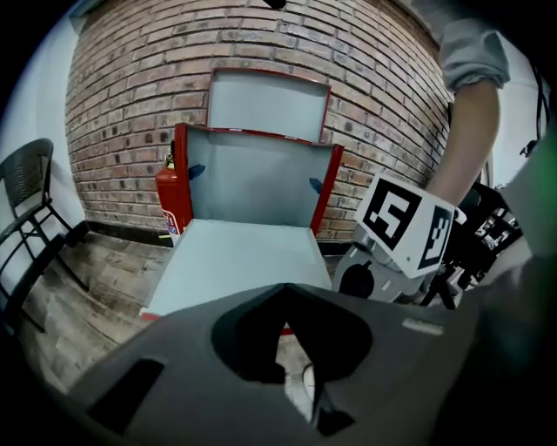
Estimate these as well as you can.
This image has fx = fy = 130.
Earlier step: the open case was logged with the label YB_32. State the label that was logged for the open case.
YB_32
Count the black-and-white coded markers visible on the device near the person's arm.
Two markers
Camera-to-red fire extinguisher at (168, 199) range in cm?
29.3 cm
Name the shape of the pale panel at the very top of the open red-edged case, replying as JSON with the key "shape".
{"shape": "rectangle"}
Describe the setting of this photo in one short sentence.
It is an indoor room with a brick wall and a wood-look floor.
Does the surface at (204, 236) appear closer to the camera than the surface at (254, 228) in this picture?
yes
